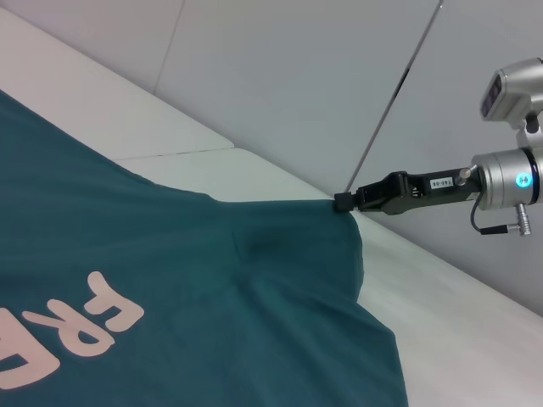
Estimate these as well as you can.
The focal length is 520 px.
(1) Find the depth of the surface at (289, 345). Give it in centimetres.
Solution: About 37.6 centimetres.
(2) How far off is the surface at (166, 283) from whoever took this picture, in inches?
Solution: About 15.2 inches.
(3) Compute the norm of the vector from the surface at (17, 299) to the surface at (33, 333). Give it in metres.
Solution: About 0.028 metres.
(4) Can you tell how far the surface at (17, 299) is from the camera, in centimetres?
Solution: About 30.4 centimetres.
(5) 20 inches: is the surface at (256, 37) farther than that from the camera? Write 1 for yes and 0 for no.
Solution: 1
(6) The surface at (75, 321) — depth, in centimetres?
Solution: About 31.1 centimetres.
